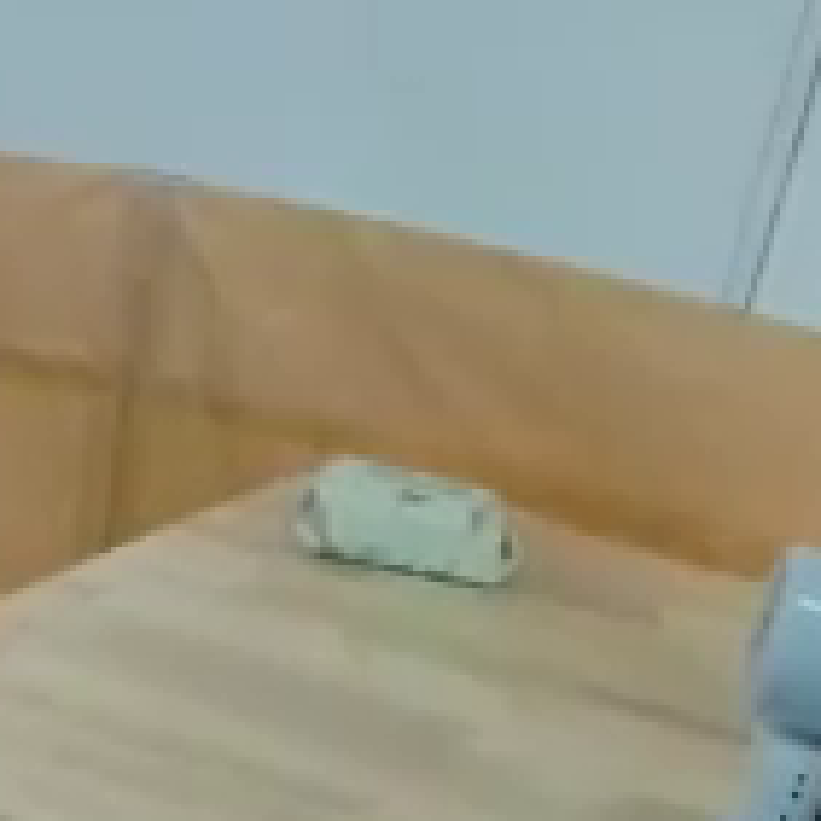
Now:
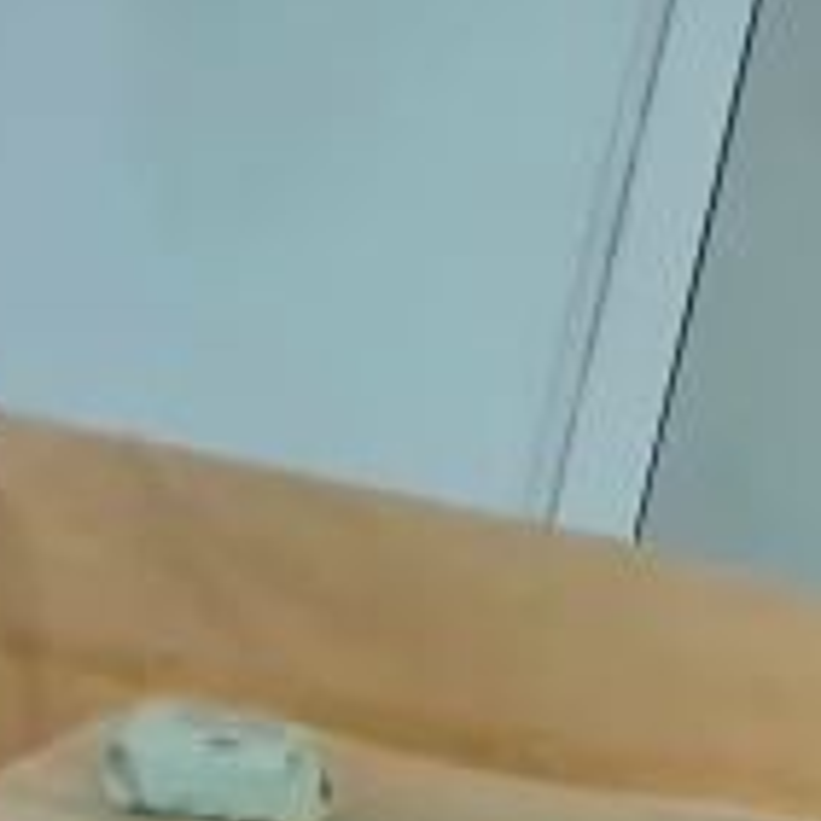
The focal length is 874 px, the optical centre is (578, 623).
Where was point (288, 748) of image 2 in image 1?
[473, 506]
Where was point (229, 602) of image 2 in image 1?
[421, 373]
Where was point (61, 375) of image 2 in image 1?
[259, 150]
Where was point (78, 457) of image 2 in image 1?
[277, 228]
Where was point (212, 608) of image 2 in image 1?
[404, 379]
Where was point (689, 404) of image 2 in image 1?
out of view
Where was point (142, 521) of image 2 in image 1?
[339, 291]
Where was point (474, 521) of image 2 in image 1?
[669, 302]
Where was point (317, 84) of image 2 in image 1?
out of view
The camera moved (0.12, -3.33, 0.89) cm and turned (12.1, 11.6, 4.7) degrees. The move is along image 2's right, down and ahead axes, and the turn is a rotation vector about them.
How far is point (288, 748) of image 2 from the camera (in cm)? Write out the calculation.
Same point in image 1: (473, 506)
Lens distortion: too large to triangulate
Depth by eye ≈ 64.2 cm
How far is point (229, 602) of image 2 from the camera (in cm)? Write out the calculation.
Same point in image 1: (421, 373)
Lens distortion: too large to triangulate
Depth by eye ≈ 91.6 cm
